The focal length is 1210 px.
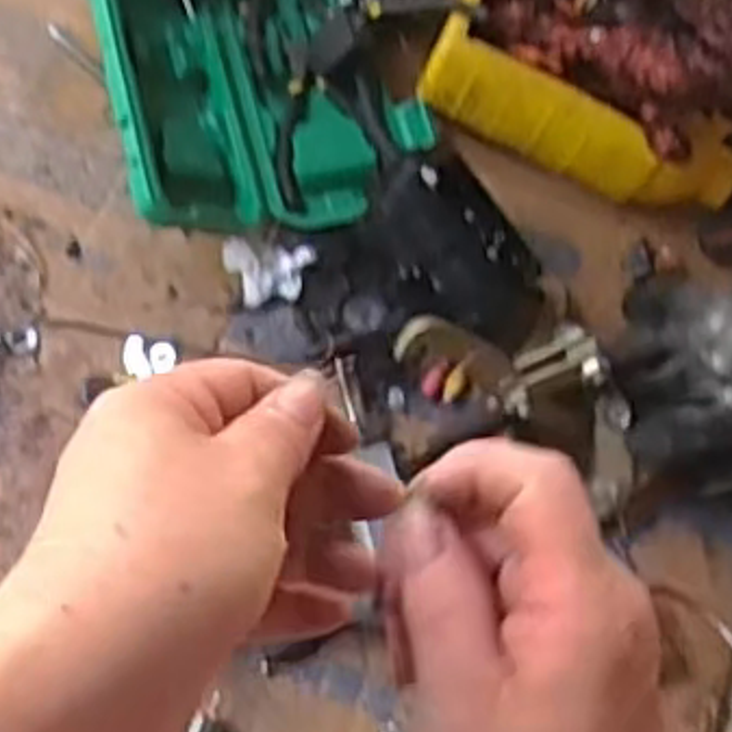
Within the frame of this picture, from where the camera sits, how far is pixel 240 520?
0.980 ft

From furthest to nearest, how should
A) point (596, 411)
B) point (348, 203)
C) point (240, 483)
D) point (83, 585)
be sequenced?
point (348, 203)
point (596, 411)
point (240, 483)
point (83, 585)

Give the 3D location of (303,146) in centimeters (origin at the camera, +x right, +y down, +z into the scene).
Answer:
(-4.4, -15.4, 83.7)

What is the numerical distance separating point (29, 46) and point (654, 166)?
0.45m

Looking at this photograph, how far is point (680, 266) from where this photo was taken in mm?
872

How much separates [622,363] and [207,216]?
10.98 inches

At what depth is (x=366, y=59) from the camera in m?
0.84

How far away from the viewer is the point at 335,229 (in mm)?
822

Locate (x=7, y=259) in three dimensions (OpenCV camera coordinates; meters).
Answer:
(-0.239, -0.070, 0.787)

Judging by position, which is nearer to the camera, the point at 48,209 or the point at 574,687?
the point at 574,687

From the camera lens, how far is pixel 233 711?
0.71 meters

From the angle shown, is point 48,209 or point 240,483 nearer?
point 240,483

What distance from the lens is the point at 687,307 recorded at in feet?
2.66

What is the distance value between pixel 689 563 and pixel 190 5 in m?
0.50

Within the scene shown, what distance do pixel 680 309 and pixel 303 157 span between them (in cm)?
27.1

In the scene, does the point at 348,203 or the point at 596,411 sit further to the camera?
the point at 348,203

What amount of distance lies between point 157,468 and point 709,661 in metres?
0.56

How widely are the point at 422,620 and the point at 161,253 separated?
0.51 metres

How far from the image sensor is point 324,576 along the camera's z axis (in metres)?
0.37

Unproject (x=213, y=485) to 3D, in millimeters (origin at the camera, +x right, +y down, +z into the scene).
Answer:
(-38, 29, 301)

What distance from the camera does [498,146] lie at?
0.86m

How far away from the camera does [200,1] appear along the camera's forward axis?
0.85 metres

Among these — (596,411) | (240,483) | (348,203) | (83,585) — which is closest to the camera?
(83,585)
